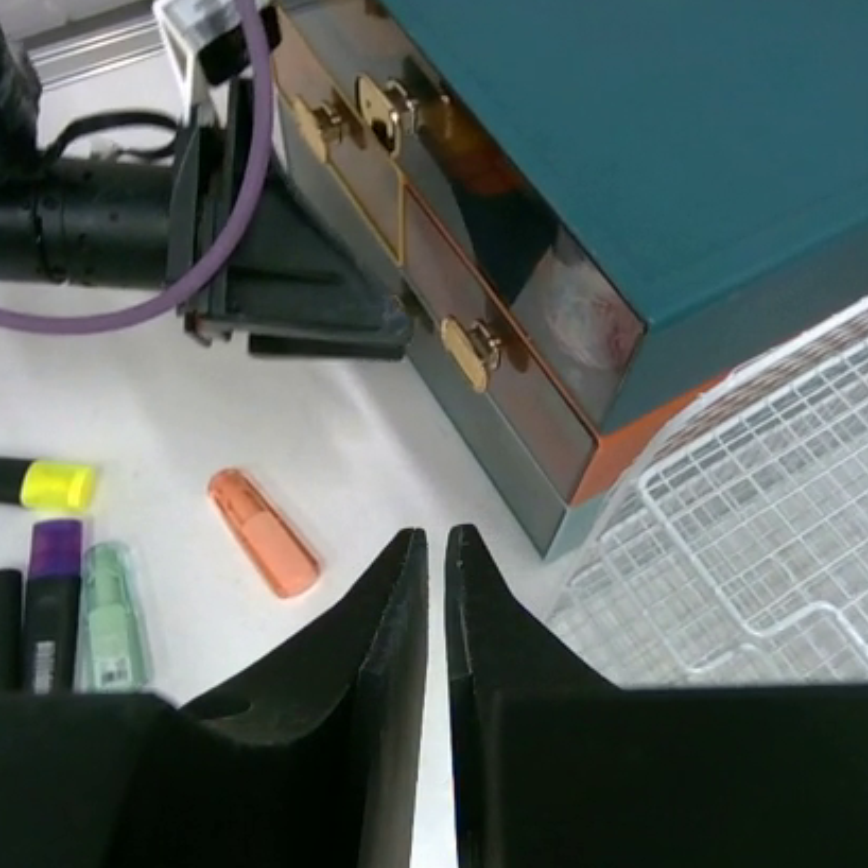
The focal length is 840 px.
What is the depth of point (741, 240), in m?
0.29
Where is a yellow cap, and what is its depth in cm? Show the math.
Location: (51, 484)
Opposite edges: (25, 483), (94, 488)
Size in pixels = √((94 − 25)² + (488 − 483)²) = 69 px
True size ≈ 3.6 cm
Depth = focal length × true size / size in pixels = 840 × 3.6 / 69 = 43.8 cm
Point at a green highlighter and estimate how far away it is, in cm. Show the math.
Location: (113, 654)
Opposite edges: (83, 616), (139, 616)
Size in pixels = 139 − 83 = 56 px
True size ≈ 2.7 cm
Depth = focal length × true size / size in pixels = 840 × 2.7 / 56 = 40.5 cm
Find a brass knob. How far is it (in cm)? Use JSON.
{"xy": [476, 346], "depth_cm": 38.5}
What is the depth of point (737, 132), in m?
0.32
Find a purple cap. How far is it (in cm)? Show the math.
Location: (56, 537)
Opposite edges: (55, 521), (55, 574)
Size in pixels = 574 − 521 = 53 px
True size ≈ 2.9 cm
Depth = focal length × true size / size in pixels = 840 × 2.9 / 53 = 46.0 cm
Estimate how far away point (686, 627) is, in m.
0.46
